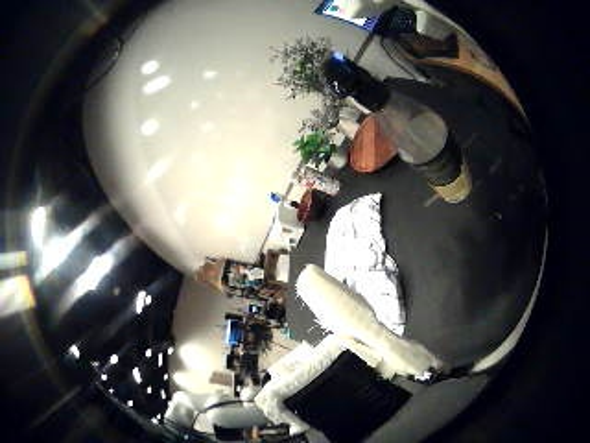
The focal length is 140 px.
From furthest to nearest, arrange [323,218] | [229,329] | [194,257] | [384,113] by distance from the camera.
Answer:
[229,329]
[194,257]
[323,218]
[384,113]

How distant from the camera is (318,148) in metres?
0.51

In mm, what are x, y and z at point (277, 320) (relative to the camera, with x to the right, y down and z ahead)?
(-370, 2322, 2762)

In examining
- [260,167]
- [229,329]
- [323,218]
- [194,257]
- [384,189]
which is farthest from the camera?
[229,329]

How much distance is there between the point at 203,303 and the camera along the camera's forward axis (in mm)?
4295

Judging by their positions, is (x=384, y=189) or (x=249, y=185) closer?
(x=384, y=189)

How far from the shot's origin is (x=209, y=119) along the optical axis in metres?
0.62

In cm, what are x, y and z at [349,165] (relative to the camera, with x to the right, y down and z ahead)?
(23.8, -22.8, 55.4)

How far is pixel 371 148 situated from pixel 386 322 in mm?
464

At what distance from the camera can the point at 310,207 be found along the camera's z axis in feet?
2.08

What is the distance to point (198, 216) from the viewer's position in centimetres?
137.1

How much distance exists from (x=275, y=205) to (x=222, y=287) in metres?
1.94

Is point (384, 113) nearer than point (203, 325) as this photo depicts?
Yes

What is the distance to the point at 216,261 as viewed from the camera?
242.1 centimetres

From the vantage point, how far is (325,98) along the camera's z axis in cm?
39.2

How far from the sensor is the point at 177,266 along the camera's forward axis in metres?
3.61

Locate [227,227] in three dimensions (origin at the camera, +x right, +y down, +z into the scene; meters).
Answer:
(-0.748, 0.105, 1.501)

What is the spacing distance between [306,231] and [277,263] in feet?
3.31

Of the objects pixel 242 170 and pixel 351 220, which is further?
pixel 242 170

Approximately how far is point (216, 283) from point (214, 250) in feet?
2.00

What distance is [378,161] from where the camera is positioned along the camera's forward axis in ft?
1.11

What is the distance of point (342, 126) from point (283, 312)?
3.54 m

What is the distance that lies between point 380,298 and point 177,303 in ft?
22.20
